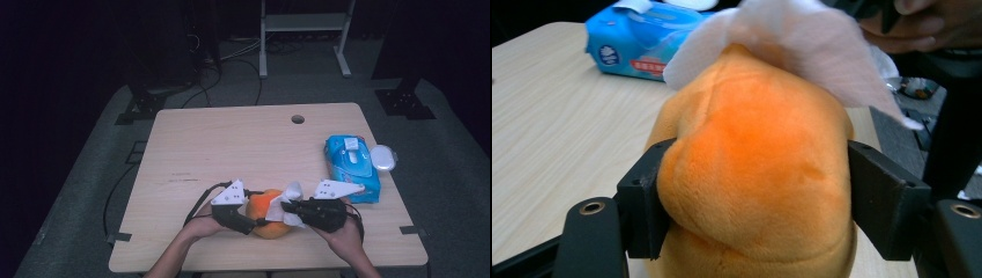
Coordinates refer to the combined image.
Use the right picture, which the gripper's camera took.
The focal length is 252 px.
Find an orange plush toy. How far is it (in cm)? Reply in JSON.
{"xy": [758, 168], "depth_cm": 7.0}
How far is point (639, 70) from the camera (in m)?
0.333
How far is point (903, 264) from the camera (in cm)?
17.2
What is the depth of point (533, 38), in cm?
45.0
